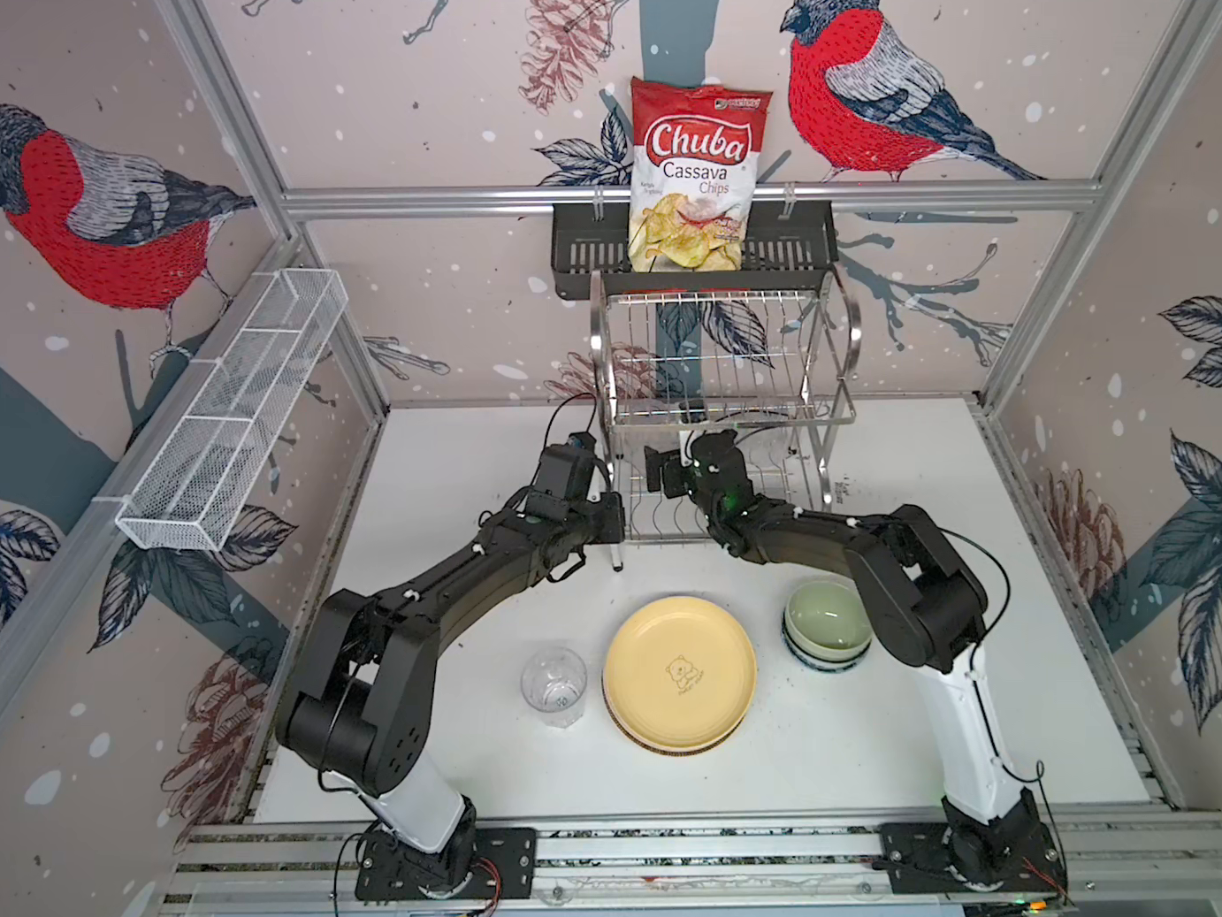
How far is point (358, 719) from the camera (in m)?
0.464
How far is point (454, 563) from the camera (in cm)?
57.5
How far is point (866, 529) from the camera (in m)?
0.628
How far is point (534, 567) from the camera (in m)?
0.648
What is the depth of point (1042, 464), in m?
1.131
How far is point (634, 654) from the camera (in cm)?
88.2
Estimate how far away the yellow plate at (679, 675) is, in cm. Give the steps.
Edges: (600, 675), (758, 675)
Actual size ≈ 20.8 cm
Size in the image = 758 - 600 = 158 px
Focal length ≈ 640 px
Distance from the camera = focal length * actual size / size in the image = 640 * 20.8 / 158 = 84.3 cm
